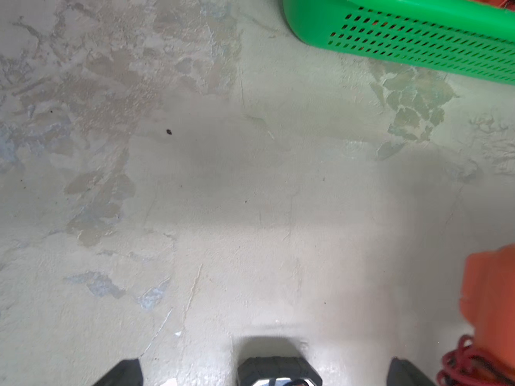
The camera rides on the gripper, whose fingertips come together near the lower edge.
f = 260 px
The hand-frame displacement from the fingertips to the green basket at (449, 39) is 14.1 cm right, 11.8 cm up and 17.8 cm forward.
